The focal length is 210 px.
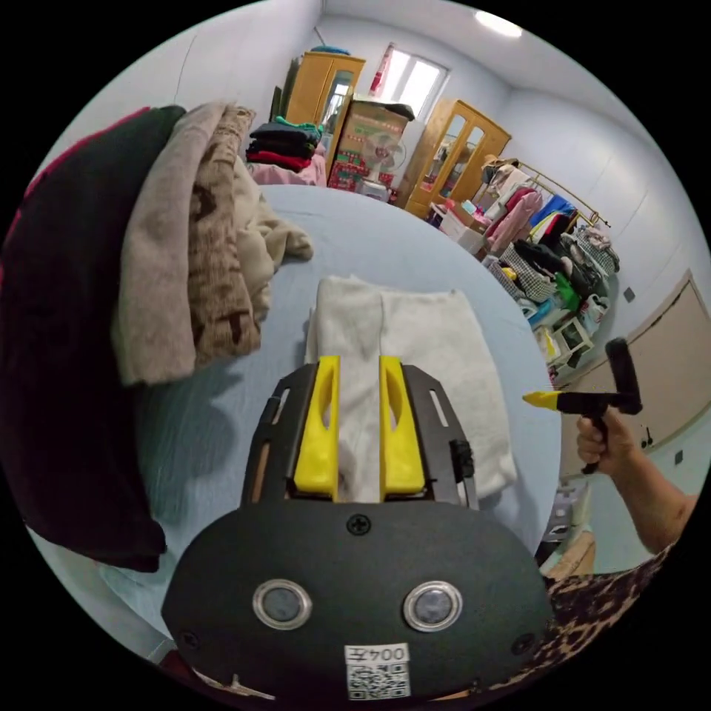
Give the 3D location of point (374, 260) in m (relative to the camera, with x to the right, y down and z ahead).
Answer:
(0.038, -0.225, 0.429)

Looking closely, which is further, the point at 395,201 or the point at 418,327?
the point at 395,201

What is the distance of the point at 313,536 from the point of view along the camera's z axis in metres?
0.04

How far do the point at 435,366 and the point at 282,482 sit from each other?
0.926 ft

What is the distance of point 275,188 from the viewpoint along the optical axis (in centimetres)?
54.0

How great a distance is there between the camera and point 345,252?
417 millimetres

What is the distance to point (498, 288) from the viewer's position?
1.909ft

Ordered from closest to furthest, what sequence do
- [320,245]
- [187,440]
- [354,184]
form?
[187,440]
[320,245]
[354,184]

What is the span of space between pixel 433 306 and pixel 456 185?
119.22 inches

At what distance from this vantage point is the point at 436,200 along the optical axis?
2.20 m

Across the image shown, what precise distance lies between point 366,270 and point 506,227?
1.97 m

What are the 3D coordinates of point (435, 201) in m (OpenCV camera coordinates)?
(1.068, -2.174, 2.218)

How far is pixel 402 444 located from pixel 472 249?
8.272ft

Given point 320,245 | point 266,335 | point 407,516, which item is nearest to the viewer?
point 407,516

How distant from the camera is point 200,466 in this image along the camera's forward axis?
0.18m

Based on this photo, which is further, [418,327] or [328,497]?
[418,327]

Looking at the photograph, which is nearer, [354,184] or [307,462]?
[307,462]

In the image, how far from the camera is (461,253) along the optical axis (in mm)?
619

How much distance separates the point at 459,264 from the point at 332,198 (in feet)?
1.57

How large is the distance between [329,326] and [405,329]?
146mm

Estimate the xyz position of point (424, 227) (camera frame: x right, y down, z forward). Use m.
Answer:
(0.246, -0.492, 0.645)

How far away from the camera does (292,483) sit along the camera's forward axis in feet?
0.20

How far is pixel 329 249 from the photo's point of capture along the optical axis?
0.41 m
